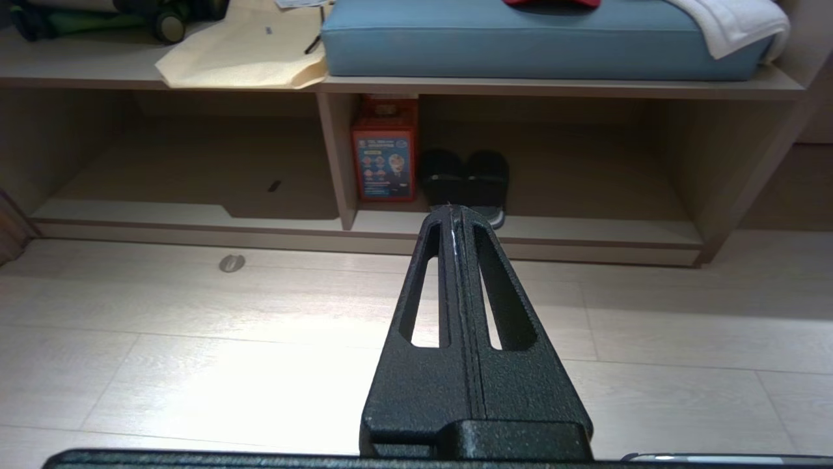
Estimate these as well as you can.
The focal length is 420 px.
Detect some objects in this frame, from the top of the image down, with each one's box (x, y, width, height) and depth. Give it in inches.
1. blue cushion: [322, 0, 449, 80]; 26.4 in
2. beige cloth bag: [156, 0, 171, 89]; 33.0 in
3. red box: [352, 97, 66, 104]; 36.2 in
4. black slipper: [418, 149, 47, 58]; 41.4 in
5. black slipper: [465, 150, 45, 79]; 41.5 in
6. round metal floor stopper: [219, 255, 26, 18]; 39.8 in

